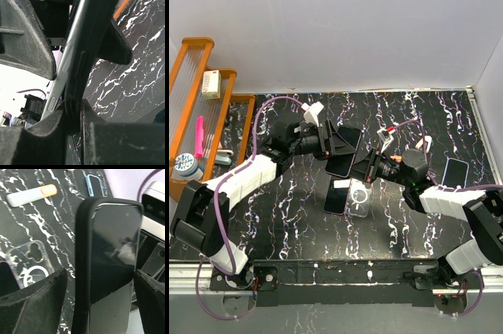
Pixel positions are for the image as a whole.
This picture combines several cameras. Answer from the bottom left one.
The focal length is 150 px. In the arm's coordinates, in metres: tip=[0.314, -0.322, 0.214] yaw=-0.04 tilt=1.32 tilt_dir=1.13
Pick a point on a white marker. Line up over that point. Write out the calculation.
White marker: pixel (31, 194)
Spot straight below the gripper: (7, 276)
Error right in the image ≈ 0.020 m
Error up in the image ≈ 0.165 m
Image right, in the arm's axes = (cos(yaw), sin(yaw)) = (cos(-0.04), sin(-0.04)) = (0.999, -0.040)
Image up, in the arm's axes = (-sin(yaw), cos(yaw)) = (0.040, 0.999)
Move = error right × image right + error up × image up = 0.020 × (0.999, -0.040) + 0.165 × (0.040, 0.999) = (0.027, 0.164) m
New position = tip + move = (0.314, -0.322) + (0.027, 0.164) = (0.341, -0.158) m
Distance to move = √(0.027² + 0.164²) = 0.166 m
Lined up to begin with (within 0.02 m)? 0.166 ≥ 0.02, so no
